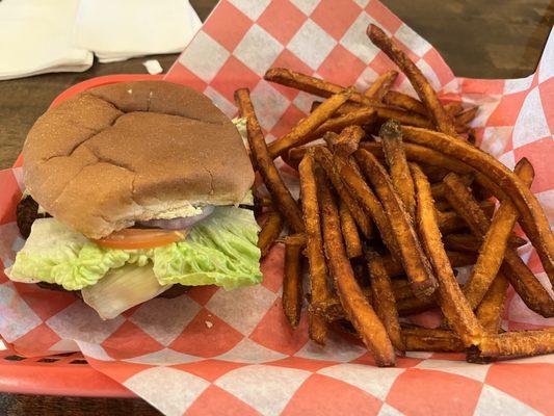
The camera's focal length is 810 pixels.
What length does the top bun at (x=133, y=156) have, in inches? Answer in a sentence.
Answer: Taking its longest dimension, the top bun at (x=133, y=156) measures about 4.3 inches.
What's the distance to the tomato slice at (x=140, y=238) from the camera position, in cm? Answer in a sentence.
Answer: The tomato slice at (x=140, y=238) appears at a camera distance of 39.6 centimeters.
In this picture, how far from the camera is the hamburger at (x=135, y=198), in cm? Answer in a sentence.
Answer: The distance between the lens and the hamburger at (x=135, y=198) is 38.6 centimeters.
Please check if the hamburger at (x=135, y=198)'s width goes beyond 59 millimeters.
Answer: yes
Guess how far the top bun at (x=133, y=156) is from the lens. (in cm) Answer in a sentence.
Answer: Measured from the camera, the top bun at (x=133, y=156) is 39.8 centimeters away.
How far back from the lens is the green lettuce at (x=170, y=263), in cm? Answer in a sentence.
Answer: From where the picture was taken, the green lettuce at (x=170, y=263) is about 38.9 centimeters away.
